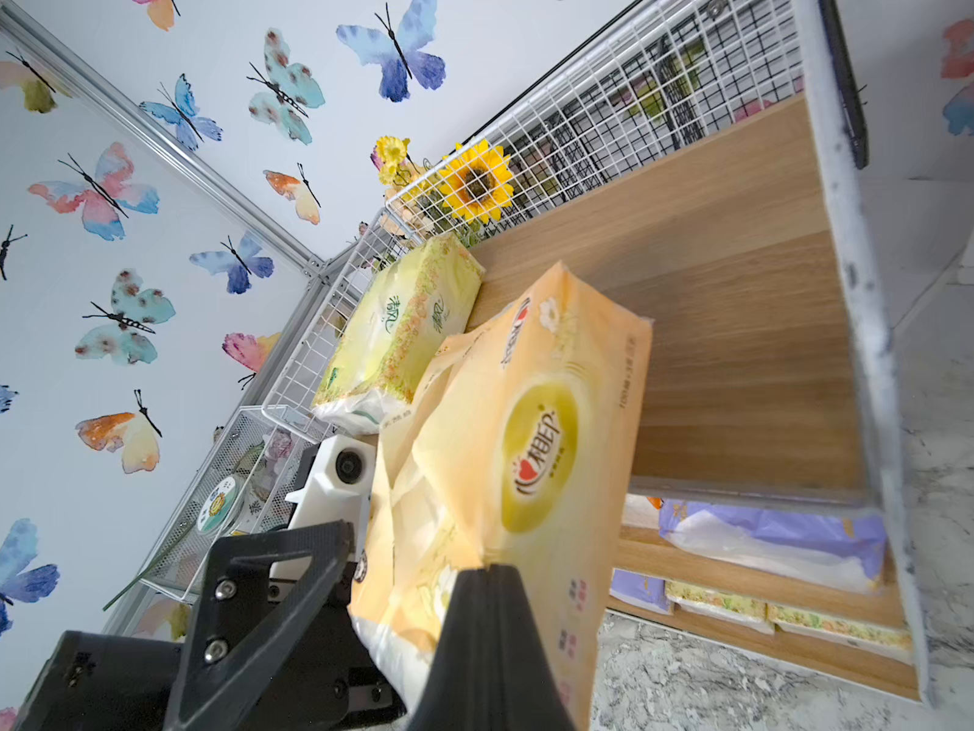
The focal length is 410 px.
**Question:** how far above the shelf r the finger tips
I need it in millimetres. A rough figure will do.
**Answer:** The drop is 61 mm.

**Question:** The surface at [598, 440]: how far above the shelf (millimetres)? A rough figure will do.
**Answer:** It's 43 mm up.

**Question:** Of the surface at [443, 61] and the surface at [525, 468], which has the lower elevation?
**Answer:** It's the surface at [525, 468].

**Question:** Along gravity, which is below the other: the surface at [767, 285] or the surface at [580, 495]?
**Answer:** The surface at [767, 285] is lower.

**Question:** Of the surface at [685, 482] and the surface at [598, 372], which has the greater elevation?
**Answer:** The surface at [598, 372] is higher.

